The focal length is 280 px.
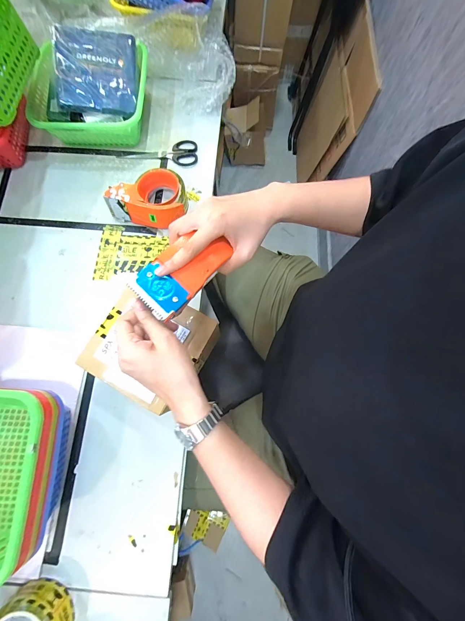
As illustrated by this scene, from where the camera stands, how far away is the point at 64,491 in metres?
0.457

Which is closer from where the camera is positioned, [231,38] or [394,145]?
[394,145]

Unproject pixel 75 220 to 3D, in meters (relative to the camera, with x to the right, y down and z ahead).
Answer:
(-0.323, -0.185, 0.580)

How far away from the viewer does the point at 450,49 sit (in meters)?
0.589

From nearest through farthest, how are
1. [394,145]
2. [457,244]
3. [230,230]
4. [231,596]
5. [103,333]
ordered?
[457,244] < [230,230] < [103,333] < [394,145] < [231,596]

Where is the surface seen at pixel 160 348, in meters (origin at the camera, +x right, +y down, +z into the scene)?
(-0.075, 0.040, 0.292)

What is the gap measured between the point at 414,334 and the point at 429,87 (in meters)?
0.758

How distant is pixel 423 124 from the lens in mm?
633

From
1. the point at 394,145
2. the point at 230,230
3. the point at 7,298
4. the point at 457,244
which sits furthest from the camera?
the point at 394,145

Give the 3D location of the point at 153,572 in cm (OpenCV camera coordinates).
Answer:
(-12.1, 40.1, 43.1)

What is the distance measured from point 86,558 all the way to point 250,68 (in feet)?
5.341

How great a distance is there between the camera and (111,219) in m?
0.578

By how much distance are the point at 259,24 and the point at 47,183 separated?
42.05 inches

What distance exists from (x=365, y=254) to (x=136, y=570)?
1.815 ft

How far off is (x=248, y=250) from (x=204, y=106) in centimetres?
48.7

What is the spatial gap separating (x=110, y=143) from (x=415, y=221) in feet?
2.028

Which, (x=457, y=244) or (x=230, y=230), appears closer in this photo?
(x=457, y=244)

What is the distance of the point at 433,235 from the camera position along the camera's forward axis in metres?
0.209

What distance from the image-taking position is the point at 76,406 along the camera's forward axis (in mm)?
495

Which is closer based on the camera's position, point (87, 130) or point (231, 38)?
point (87, 130)

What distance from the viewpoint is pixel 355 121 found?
99.6cm

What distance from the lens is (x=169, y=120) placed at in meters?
0.633

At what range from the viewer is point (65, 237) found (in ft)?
1.865
